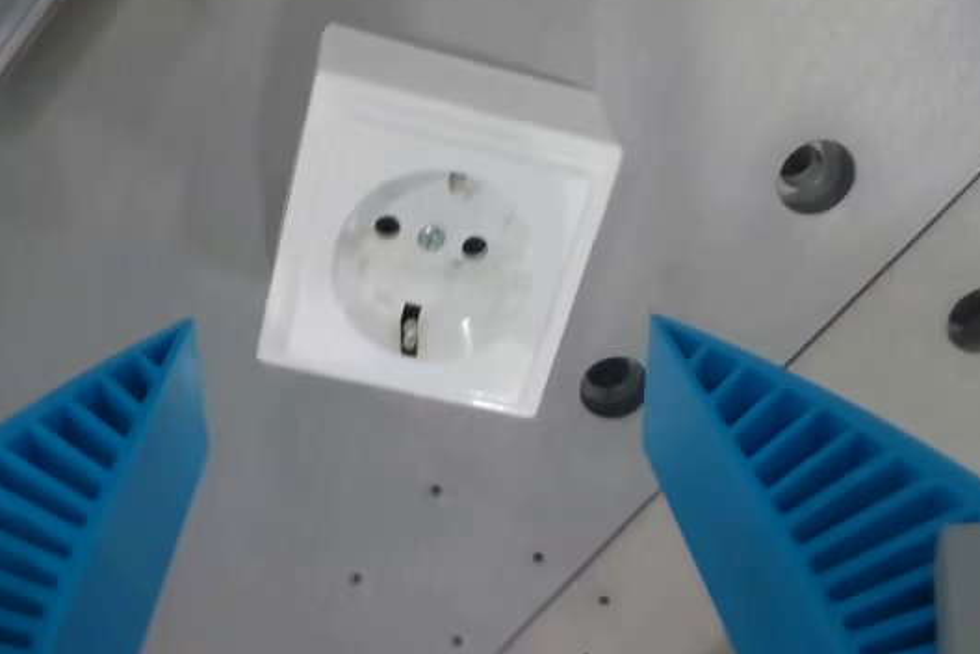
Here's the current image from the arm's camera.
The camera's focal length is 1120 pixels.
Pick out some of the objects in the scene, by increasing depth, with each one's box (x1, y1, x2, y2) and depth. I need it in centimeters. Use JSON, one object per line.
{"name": "white power socket", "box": [258, 26, 622, 416], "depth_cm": 23.5}
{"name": "silver metal screw", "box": [418, 225, 445, 253], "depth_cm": 23.7}

